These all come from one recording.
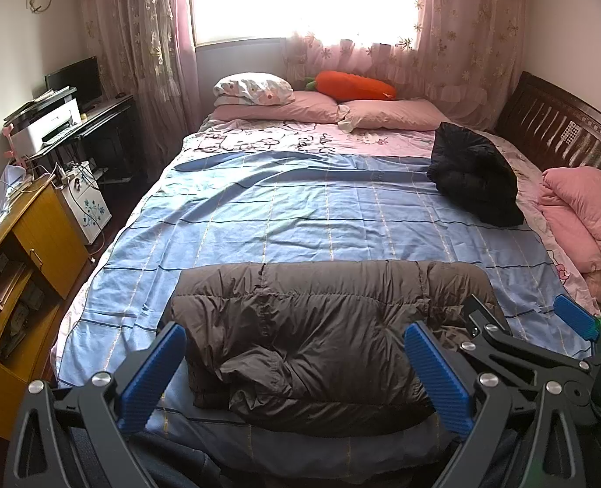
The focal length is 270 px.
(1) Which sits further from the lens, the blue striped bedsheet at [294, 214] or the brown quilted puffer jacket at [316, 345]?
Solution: The blue striped bedsheet
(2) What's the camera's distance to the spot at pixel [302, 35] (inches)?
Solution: Around 48.7 inches
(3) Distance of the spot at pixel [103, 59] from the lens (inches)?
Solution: Around 46.2 inches
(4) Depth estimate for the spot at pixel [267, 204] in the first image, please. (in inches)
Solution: Around 30.1 inches
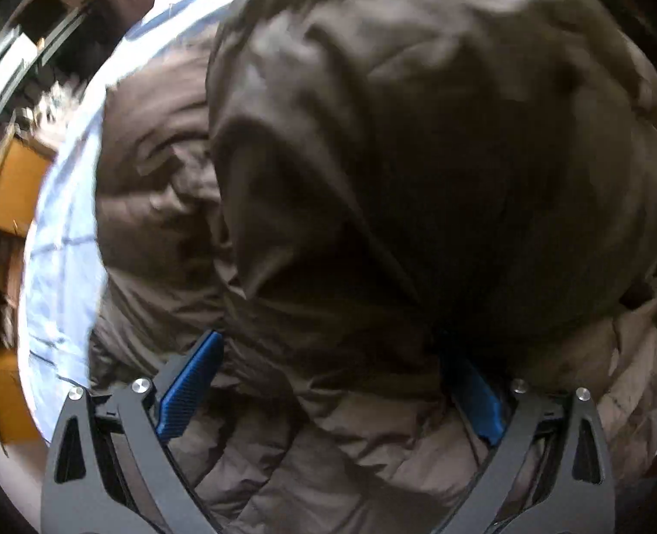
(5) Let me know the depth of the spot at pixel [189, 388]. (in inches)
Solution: Around 3.2 inches
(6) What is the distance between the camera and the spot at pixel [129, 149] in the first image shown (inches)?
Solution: Around 62.5 inches
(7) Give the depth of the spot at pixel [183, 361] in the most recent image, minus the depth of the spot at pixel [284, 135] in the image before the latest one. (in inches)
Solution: -41.8 inches
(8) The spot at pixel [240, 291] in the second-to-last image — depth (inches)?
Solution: Around 16.3 inches
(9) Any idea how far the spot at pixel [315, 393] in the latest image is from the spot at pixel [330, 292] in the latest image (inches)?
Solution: Around 1.6 inches
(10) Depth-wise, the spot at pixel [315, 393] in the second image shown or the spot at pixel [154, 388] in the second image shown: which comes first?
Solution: The spot at pixel [154, 388] in the second image shown
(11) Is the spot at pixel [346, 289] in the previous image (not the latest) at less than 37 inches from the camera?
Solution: Yes
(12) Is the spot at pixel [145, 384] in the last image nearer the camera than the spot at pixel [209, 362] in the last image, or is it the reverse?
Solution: The spot at pixel [145, 384] in the last image
